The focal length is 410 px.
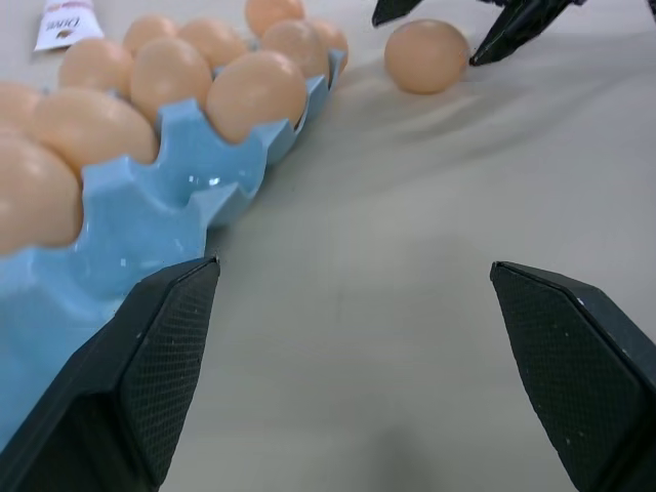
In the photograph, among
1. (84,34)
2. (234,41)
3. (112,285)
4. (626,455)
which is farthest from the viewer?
(84,34)

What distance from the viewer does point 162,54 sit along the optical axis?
19.1 centimetres

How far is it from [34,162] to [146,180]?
36mm

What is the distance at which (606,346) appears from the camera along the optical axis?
0.204 feet

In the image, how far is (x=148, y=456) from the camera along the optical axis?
6.2 centimetres

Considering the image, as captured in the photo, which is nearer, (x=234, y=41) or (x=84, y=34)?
(x=234, y=41)

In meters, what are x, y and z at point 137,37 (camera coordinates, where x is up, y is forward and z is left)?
(0.121, 0.230, 0.109)

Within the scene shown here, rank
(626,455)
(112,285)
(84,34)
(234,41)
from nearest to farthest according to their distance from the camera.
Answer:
(626,455) < (112,285) < (234,41) < (84,34)

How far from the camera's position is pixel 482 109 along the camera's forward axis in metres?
0.236

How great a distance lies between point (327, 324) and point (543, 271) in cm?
7.6

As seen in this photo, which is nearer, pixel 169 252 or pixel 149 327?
pixel 149 327

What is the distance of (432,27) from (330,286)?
16.1 centimetres

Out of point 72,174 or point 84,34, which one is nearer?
point 72,174

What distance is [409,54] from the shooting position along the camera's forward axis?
225 millimetres

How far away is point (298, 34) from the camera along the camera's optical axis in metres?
0.212

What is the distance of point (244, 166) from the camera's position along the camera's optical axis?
0.175 metres

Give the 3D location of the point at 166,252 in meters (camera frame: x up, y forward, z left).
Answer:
(-0.002, 0.151, 0.060)

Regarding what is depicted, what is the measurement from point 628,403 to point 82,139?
180mm

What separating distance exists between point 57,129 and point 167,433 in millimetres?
136

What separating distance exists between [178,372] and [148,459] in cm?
1.5

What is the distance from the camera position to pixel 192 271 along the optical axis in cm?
8.4

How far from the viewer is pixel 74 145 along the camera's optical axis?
15.3 centimetres

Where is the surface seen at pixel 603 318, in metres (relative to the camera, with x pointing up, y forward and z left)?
(-0.012, 0.067, -0.046)
